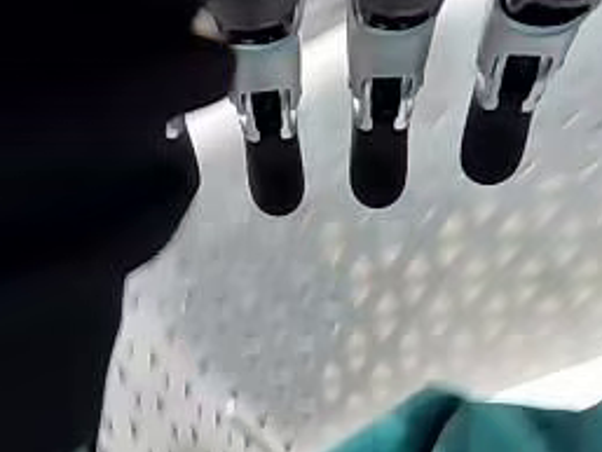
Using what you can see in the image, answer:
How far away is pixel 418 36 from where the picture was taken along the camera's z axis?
148mm

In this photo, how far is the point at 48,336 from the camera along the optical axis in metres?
0.064

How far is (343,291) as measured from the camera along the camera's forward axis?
26.3 centimetres

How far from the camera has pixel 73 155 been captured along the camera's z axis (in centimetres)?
5.9

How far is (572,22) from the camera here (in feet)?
0.439
